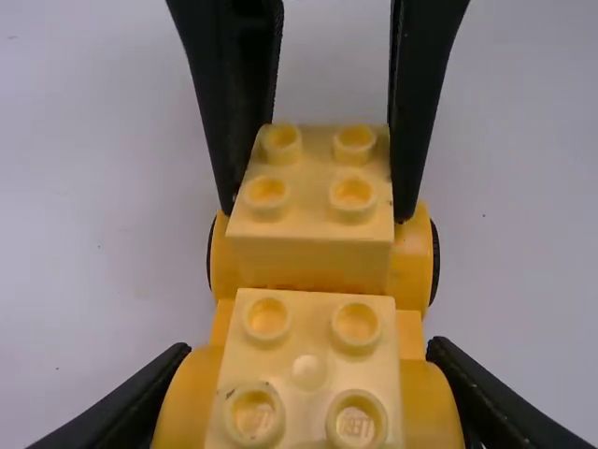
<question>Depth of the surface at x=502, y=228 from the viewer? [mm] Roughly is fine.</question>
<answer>131 mm</answer>
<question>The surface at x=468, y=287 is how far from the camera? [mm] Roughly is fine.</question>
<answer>118 mm</answer>
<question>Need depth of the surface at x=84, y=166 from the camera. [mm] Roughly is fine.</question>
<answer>157 mm</answer>
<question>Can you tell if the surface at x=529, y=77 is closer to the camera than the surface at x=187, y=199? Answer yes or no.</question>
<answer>no</answer>
